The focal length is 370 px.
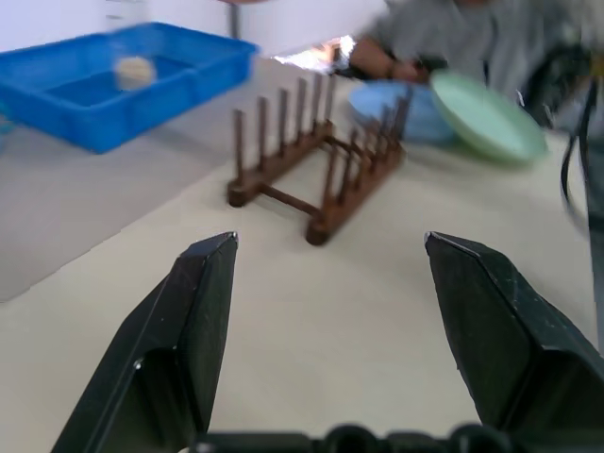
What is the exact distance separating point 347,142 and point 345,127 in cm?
4.4

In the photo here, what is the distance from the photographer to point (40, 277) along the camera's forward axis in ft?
0.948

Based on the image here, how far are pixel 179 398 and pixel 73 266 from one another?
0.946 feet

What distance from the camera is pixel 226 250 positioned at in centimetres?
9.1

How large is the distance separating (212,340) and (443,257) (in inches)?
2.32

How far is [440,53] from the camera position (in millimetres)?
922

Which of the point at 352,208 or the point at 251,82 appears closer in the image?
the point at 352,208

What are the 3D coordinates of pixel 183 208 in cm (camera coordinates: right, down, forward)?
(-11.8, -2.1, 37.2)

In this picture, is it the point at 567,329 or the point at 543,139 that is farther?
the point at 543,139

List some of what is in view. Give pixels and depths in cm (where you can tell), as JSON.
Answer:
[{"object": "blue plate", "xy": [386, 99]}, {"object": "rack", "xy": [315, 160], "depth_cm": 46.4}, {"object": "green plate", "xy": [486, 119], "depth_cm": 58.4}, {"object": "person", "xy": [444, 38], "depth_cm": 90.9}]

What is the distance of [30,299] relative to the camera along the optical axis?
0.273 meters

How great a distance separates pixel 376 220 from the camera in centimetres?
38.1

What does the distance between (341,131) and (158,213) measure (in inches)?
11.30

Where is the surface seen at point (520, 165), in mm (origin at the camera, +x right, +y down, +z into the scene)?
(297, -86, 502)

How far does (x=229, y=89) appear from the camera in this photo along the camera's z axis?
24.11 inches

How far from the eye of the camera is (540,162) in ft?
1.685

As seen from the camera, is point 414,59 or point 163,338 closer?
point 163,338

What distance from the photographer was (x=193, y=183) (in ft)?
1.332
